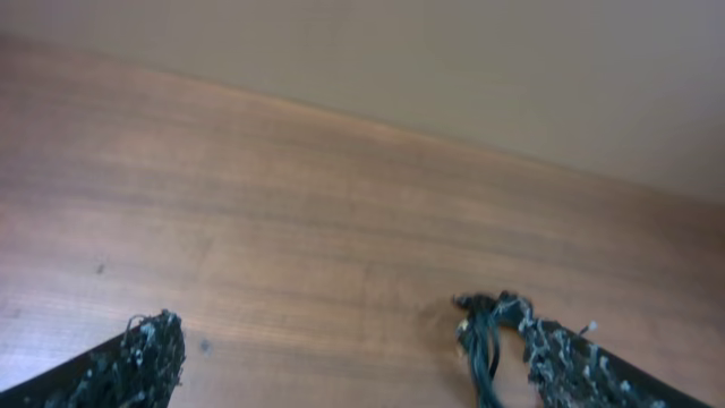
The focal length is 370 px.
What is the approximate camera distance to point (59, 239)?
334mm

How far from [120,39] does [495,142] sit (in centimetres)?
59.8

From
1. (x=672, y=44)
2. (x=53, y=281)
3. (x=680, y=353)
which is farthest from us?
(x=672, y=44)

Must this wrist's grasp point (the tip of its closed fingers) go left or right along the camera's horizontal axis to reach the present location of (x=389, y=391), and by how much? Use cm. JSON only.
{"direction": "right", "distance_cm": 2.4}

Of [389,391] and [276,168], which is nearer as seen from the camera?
[389,391]

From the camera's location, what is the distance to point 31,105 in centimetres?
43.3

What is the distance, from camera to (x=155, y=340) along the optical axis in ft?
0.271

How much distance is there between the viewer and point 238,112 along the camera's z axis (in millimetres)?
524

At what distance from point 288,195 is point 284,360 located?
196 millimetres

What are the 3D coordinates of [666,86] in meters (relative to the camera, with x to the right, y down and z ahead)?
(0.461, -0.180, 0.552)

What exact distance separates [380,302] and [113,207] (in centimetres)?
28.8

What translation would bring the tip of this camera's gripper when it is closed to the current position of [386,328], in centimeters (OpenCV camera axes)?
(2.4, 8.7, 26.5)

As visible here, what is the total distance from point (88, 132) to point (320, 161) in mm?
276

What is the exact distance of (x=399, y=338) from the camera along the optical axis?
356mm

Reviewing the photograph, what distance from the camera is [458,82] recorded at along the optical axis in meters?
0.554

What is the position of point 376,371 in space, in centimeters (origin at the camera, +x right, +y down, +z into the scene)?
(1.2, 14.9, 32.9)

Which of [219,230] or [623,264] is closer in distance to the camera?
[219,230]

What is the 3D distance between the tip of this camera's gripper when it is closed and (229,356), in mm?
256

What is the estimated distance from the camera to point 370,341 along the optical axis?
346mm

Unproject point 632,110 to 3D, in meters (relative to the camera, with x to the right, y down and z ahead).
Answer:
(0.432, -0.152, 0.583)

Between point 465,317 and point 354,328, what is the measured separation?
12.1cm

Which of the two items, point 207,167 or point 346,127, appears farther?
point 346,127

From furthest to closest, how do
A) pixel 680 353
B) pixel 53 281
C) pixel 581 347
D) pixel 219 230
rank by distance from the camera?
pixel 680 353
pixel 219 230
pixel 53 281
pixel 581 347

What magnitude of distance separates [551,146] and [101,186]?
65.9 cm

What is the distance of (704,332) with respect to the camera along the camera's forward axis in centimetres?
46.8

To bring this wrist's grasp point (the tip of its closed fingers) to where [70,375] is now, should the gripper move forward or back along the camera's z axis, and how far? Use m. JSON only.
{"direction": "back", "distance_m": 0.034}

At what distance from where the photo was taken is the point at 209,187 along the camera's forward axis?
0.420 meters
